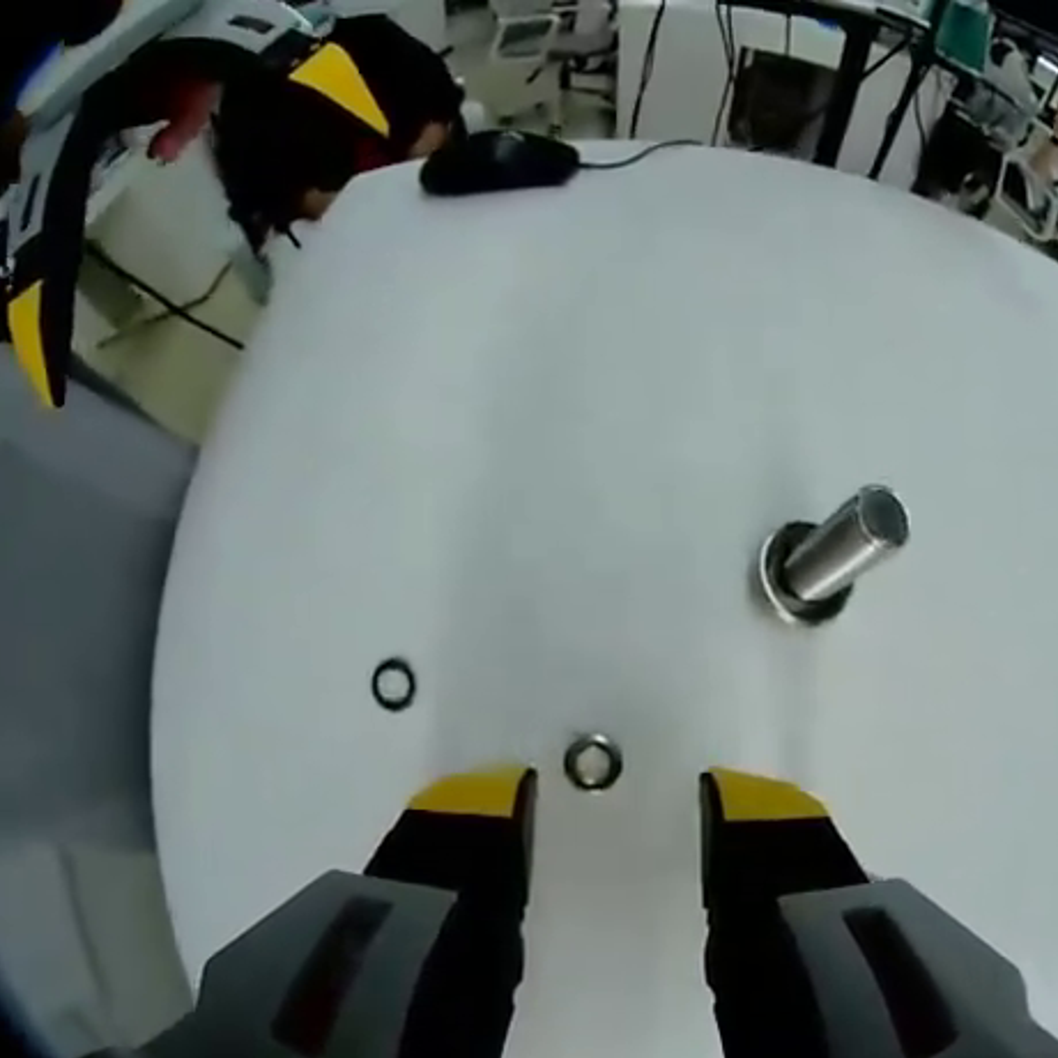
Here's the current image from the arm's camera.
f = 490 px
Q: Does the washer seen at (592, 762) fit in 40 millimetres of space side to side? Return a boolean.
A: true
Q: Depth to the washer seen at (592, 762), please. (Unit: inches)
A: 5.8 inches from the camera.
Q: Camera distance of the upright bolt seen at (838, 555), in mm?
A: The upright bolt seen at (838, 555) sits about 115 millimetres away.
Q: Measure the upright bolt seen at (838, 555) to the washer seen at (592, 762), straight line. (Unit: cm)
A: Approximately 9.6 centimetres.
